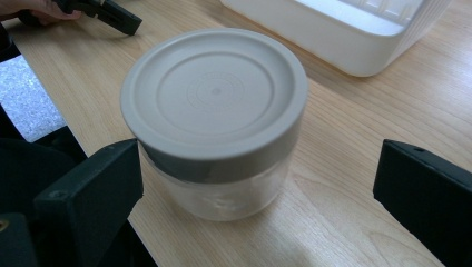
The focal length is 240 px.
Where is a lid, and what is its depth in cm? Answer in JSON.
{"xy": [215, 88], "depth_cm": 10.8}
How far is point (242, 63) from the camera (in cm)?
11.6
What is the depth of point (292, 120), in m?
0.088
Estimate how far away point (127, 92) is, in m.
0.100
